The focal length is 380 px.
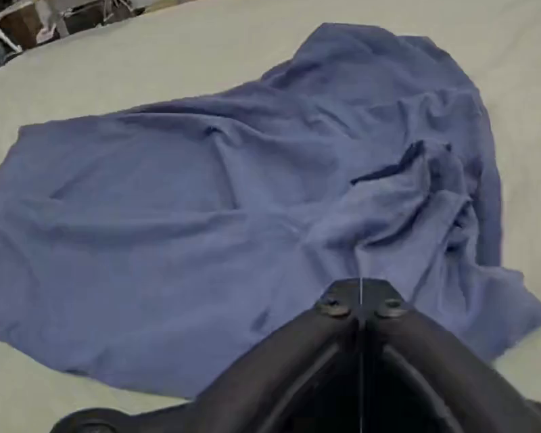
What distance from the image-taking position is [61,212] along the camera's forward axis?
36.1 cm

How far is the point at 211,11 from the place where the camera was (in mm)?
772

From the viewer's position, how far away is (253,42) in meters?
0.54

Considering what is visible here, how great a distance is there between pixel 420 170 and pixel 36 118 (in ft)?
2.17

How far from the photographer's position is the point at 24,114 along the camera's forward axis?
0.66 meters

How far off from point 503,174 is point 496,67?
0.15 m

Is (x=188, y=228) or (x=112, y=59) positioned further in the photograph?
(x=112, y=59)

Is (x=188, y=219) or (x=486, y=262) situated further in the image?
(x=188, y=219)

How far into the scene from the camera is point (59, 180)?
40.4cm

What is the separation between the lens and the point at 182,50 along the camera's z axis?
0.61 meters

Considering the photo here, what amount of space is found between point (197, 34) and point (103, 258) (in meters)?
0.51

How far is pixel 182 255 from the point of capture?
274mm

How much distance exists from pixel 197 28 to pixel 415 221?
0.65m

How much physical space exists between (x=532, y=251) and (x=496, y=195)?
40 millimetres

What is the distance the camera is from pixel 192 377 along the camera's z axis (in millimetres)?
214

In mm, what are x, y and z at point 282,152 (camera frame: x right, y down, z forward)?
(9, -50, 301)

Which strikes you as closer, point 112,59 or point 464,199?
point 464,199

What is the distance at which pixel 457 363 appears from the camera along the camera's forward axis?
7.3cm

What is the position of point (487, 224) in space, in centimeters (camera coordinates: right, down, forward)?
(11.8, 1.0, 19.1)

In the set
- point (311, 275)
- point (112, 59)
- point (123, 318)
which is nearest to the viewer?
point (311, 275)

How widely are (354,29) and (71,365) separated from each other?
0.38m

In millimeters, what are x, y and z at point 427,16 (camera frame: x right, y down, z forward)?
(206, -263, 431)

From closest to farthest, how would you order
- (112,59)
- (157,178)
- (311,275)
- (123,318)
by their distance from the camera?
(311,275)
(123,318)
(157,178)
(112,59)
